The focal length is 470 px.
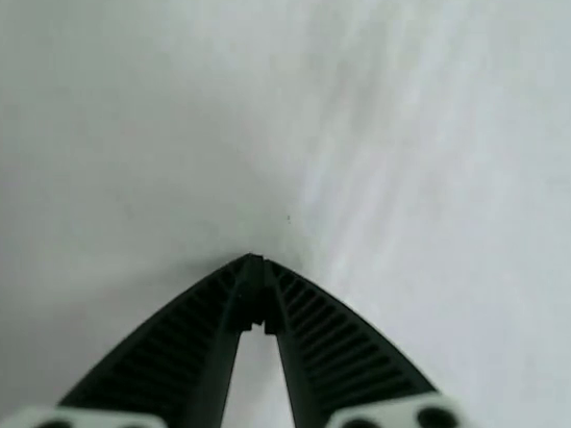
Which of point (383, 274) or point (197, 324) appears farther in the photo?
point (383, 274)

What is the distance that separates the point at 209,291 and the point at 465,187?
0.07 m

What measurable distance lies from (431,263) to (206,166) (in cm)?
6.3

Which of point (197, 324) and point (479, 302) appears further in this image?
point (479, 302)

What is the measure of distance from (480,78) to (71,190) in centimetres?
10.7

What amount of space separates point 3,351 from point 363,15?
0.438 feet

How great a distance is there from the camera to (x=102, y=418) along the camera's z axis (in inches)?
2.93

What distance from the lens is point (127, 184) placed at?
4.85 inches

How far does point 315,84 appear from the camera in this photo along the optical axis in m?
0.12

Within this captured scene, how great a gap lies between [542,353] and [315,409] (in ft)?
0.26

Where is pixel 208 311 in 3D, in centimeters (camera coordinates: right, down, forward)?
(-1.7, 2.2, 10.4)

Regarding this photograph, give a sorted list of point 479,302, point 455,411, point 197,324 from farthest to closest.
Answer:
point 479,302, point 197,324, point 455,411

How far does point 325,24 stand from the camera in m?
0.11

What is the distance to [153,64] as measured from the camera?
4.58 inches

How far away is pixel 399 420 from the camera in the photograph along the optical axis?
7.4 centimetres

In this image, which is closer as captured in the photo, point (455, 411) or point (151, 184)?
point (455, 411)

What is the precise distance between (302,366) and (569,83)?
0.09 m

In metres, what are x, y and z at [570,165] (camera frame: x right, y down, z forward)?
(0.069, -0.012, 0.114)

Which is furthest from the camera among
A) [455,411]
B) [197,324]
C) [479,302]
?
[479,302]

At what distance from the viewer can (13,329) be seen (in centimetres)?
13.4

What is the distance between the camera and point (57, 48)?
0.12 metres

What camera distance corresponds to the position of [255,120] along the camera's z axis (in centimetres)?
11.7

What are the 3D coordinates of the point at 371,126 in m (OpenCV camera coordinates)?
(0.021, -0.022, 0.116)
